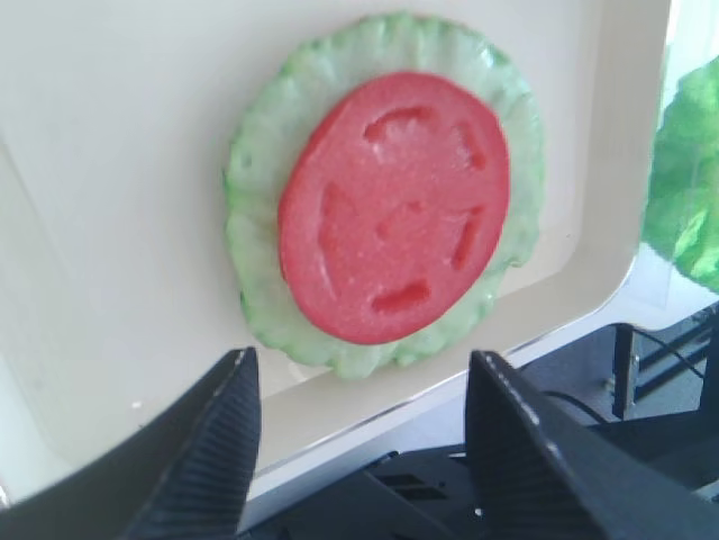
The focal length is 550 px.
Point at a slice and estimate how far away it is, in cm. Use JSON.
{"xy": [396, 201], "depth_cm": 16.6}
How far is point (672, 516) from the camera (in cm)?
6.1
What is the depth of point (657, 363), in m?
1.59
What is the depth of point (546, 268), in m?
0.26
